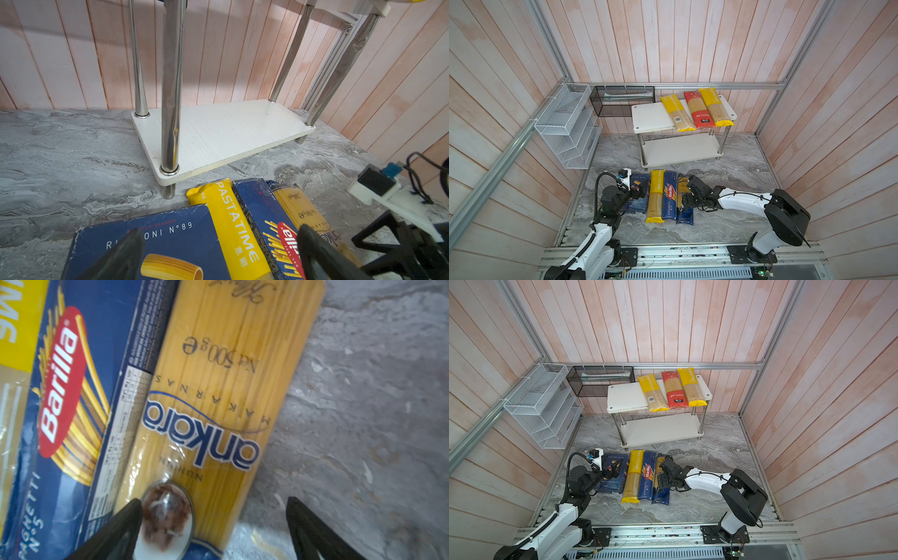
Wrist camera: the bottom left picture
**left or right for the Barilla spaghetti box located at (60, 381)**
Relative to the gripper, the Barilla spaghetti box located at (60, 381) is on the left.

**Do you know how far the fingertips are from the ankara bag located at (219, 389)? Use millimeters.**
The distance separating the ankara bag located at (219, 389) from the fingertips is 66 mm.

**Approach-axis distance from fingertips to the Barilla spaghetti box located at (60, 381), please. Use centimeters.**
The gripper's remaining advance to be level with the Barilla spaghetti box located at (60, 381) is 2.8 cm.

